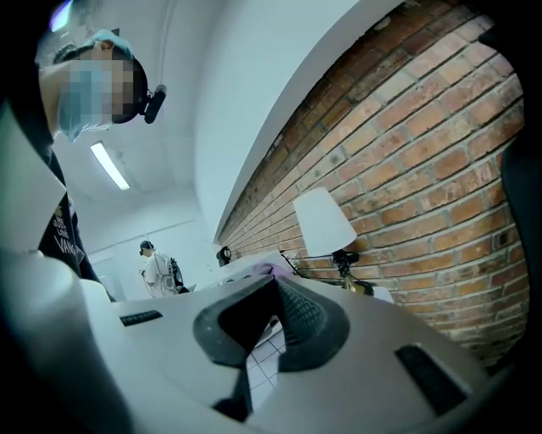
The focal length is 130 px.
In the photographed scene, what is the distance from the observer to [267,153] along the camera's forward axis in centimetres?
64.9

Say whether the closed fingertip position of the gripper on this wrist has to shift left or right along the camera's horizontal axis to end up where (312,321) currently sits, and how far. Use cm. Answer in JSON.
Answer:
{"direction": "right", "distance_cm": 3.0}

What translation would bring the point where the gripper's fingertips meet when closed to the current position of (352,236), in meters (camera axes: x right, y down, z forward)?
(0.219, 0.012, 0.201)

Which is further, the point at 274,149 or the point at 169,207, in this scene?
the point at 169,207

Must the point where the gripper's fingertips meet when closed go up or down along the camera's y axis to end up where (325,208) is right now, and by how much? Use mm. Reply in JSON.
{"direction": "up", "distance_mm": 65}

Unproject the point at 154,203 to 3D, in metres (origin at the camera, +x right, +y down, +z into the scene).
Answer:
(-2.880, -0.233, 2.447)

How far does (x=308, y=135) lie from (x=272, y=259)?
1.550 ft

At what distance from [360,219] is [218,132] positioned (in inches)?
39.05

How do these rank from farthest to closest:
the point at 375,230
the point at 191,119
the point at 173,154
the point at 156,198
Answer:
1. the point at 156,198
2. the point at 173,154
3. the point at 191,119
4. the point at 375,230

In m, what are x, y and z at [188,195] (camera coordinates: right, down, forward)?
(-2.161, -0.439, 2.903)

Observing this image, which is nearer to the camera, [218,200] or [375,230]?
[375,230]

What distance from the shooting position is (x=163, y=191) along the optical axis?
2.64 m

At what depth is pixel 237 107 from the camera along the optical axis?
1.671 ft

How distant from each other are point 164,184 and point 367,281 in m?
3.74

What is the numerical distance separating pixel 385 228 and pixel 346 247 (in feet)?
0.53

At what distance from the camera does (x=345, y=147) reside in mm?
347

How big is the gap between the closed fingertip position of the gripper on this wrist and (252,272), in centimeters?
30.5

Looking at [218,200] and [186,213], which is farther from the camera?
[186,213]

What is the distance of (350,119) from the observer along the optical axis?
0.30 m

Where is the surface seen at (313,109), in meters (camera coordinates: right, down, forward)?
(0.145, -0.370, 0.377)

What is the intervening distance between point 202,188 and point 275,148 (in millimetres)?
1687

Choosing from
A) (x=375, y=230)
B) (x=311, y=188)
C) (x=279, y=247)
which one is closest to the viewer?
(x=375, y=230)

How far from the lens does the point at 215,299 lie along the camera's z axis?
66 mm

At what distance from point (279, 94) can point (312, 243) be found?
46.4cm

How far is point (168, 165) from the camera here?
206.4 centimetres

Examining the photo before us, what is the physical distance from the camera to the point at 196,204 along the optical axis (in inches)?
114.92

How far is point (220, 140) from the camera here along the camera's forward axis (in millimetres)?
777
